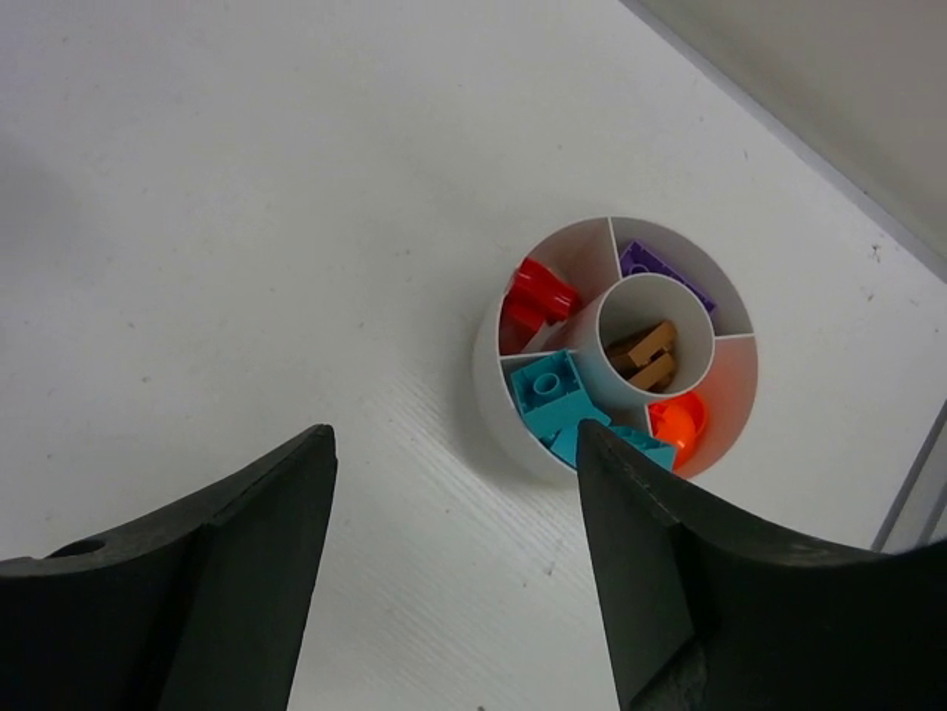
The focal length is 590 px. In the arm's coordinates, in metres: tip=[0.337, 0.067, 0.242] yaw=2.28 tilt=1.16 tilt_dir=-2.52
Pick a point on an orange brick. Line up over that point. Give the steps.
Orange brick: pixel (679, 424)
Where the gripper would land: (395, 490)
Error right in the image ≈ 0.155 m
Error up in the image ≈ 0.033 m
Image right, in the arm's axes = (cos(yaw), sin(yaw)) = (cos(2.28), sin(2.28)) = (-0.651, 0.759)
Image up, in the arm's axes = (-sin(yaw), cos(yaw)) = (-0.759, -0.651)
Move = error right · image right + error up · image up = 0.155 · (-0.651, 0.759) + 0.033 · (-0.759, -0.651) = (-0.126, 0.096) m
Target = tip + move = (0.337, 0.067) + (-0.126, 0.096) = (0.211, 0.163) m
Distance to move = √((-0.126)² + 0.096²) = 0.158 m
Already lined up (within 0.02 m)? 0.158 ≥ 0.02, so no
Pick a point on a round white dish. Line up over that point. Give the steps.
Round white dish: pixel (502, 397)
Where the gripper would land: (395, 490)
Error right in the image ≈ 0.046 m
Error up in the image ≈ 0.042 m
Image right, in the arm's axes = (cos(yaw), sin(yaw)) = (cos(2.28), sin(2.28)) = (-0.651, 0.759)
Image up, in the arm's axes = (-sin(yaw), cos(yaw)) = (-0.759, -0.651)
Move = error right · image right + error up · image up = 0.046 · (-0.651, 0.759) + 0.042 · (-0.759, -0.651) = (-0.062, 0.008) m
Target = tip + move = (0.337, 0.067) + (-0.062, 0.008) = (0.275, 0.075) m
Distance to move = √((-0.062)² + 0.008²) = 0.063 m
Already lined up (within 0.02 m)? 0.063 ≥ 0.02, so no
